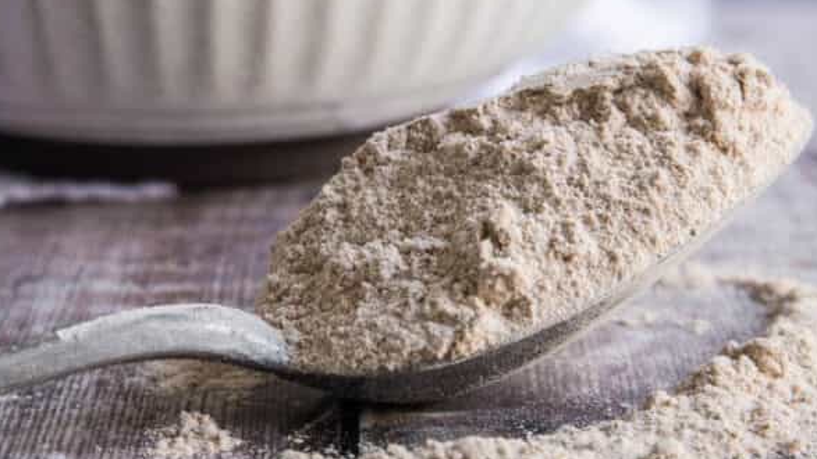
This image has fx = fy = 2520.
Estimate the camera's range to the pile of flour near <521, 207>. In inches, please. 12.4 in
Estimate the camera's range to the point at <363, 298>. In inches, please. 12.4 in
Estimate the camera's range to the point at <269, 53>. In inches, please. 14.7 in
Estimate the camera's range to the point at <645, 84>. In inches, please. 12.7 in
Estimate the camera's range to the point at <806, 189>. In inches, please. 15.6 in
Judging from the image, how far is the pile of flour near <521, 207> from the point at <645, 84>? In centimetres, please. 2.4 cm
